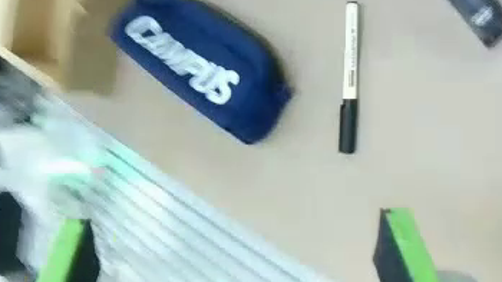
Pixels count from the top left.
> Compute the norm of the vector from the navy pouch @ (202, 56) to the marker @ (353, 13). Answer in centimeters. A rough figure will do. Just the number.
16
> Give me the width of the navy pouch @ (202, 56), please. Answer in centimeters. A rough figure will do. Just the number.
10
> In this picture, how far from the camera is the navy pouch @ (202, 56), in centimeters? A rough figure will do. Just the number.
52
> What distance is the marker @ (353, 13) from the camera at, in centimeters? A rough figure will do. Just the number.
45
